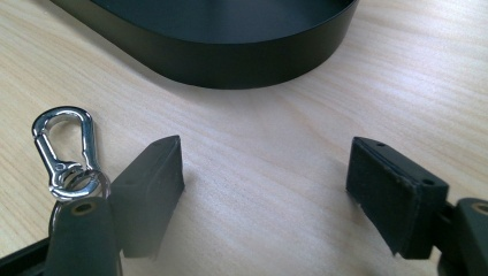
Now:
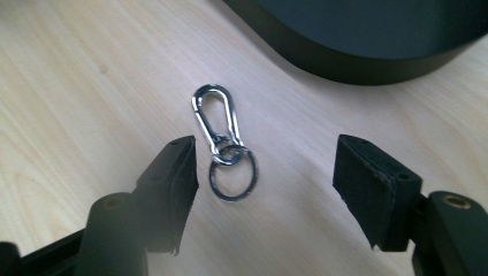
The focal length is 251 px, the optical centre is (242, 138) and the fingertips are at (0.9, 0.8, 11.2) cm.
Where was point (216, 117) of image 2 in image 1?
[73, 146]
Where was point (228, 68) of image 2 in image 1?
[94, 91]
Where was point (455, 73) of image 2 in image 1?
[335, 67]
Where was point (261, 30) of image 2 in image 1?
[131, 48]
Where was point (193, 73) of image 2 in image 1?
[50, 100]
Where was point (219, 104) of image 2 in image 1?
[78, 129]
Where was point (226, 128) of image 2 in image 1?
[81, 154]
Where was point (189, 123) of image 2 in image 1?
[35, 158]
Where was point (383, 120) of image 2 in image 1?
[274, 119]
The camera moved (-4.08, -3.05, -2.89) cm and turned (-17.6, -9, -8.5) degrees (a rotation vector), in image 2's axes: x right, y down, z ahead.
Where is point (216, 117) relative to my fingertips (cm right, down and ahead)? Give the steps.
Match in image 1: (73, 146)
Lens distortion: small
Without the rotation = (73, 146) rotated by (17.6, 9, 8.5) degrees = (125, 48)
Parallax in x = 125 - 216 = -91 px
Pixels from centre = 125 - 242 = -117 px
Depth = (focal length * move right - pixels from centre * move ahead) / parallax = (251 * (-4.08) - (-117) * (-2.89)) / (-91) = (-1024.08 - 338.13) / (-91) = -1362.21 / (-91) = 15.0 cm
Right of the camera = (x - centre x) * depth / focal length = (216 - 242) * 15.0 / 251 = -1.6 cm
Down from the camera = (y - centre y) * depth / focal length = (117 - 138) * 15.0 / 251 = -1.3 cm
Offset = (right, down, depth) - fingertips = (-1.6, -1.3, 15.0) - (0.9, 0.8, 11.2) = (-2.5, -2.1, 3.8) cm
Between the fingers? no
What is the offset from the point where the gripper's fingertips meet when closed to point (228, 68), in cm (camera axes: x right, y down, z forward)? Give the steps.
Match in image 1: (94, 91)
Lens distortion: small
Without the rotation = (94, 91) rotated by (17.6, 9, 8.5) degrees = (143, -10)
Parallax in x = 143 - 228 = -85 px
Pixels from centre = 143 - 242 = -99 px
Depth = (focal length * move right - pixels from centre * move ahead) / parallax = (251 * (-4.08) - (-99) * (-2.89)) / (-85) = (-1024.08 - 286.11) / (-85) = -1310.19 / (-85) = 15.4 cm
Right of the camera = (x - centre x) * depth / focal length = (228 - 242) * 15.4 / 251 = -0.9 cm
Down from the camera = (y - centre y) * depth / focal length = (68 - 138) * 15.4 / 251 = -4.3 cm
Offset = (right, down, depth) - fingertips = (-0.9, -4.3, 15.4) - (0.9, 0.8, 11.2) = (-1.8, -5.1, 4.2) cm
Between the fingers? no
